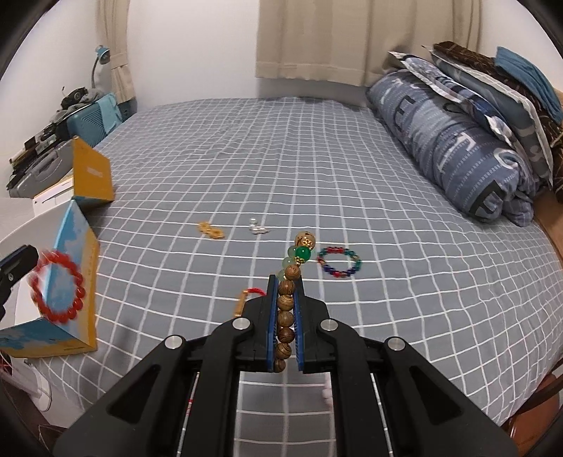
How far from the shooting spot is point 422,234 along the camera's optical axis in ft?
1.211

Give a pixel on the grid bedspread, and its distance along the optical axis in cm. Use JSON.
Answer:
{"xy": [282, 158], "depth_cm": 61.3}

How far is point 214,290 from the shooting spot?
28.1 cm

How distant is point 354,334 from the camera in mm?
67

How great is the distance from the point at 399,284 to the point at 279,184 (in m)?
0.338

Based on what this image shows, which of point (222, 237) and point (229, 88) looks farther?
point (229, 88)

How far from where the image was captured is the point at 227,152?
2.074ft

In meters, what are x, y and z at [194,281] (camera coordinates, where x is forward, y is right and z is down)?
(0.289, -0.135, 0.077)

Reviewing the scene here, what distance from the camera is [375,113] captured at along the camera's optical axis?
94.2cm

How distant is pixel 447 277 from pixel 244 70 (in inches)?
47.65

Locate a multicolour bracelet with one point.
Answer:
(339,262)

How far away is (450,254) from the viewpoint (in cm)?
32.8

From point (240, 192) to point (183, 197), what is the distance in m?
0.133

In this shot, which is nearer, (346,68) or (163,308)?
(163,308)

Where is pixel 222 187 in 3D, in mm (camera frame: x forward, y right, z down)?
(481, -151, -94)

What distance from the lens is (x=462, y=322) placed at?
232mm

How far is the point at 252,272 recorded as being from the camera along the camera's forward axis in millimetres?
306

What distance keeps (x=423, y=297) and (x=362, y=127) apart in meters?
0.781

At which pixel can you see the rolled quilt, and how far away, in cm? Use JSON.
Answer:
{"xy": [454, 148], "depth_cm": 41.5}

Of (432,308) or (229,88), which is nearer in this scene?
(432,308)
